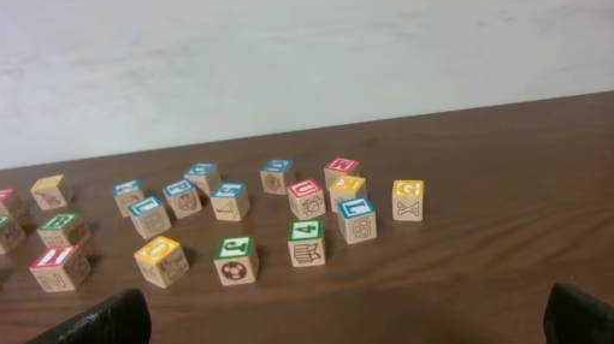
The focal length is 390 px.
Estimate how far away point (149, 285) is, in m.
0.35
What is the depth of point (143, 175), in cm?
54.5
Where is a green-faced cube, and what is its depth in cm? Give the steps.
Pixel: (305, 232)
Edge pixels: (304, 222), (308, 266)
Apparent size = √((308 − 304)² + (266 − 222)²) = 44 px
Real size ≈ 4.0 cm
Distance = focal length × real size ÷ apparent size = 390 × 4.0 ÷ 44 = 35.5 cm
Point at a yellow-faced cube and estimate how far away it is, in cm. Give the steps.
Pixel: (407, 188)
Edge pixels: (408, 181), (408, 220)
Apparent size = 220 − 181 = 39 px
Real size ≈ 4.0 cm
Distance = focal length × real size ÷ apparent size = 390 × 4.0 ÷ 39 = 40.0 cm
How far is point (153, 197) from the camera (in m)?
0.42
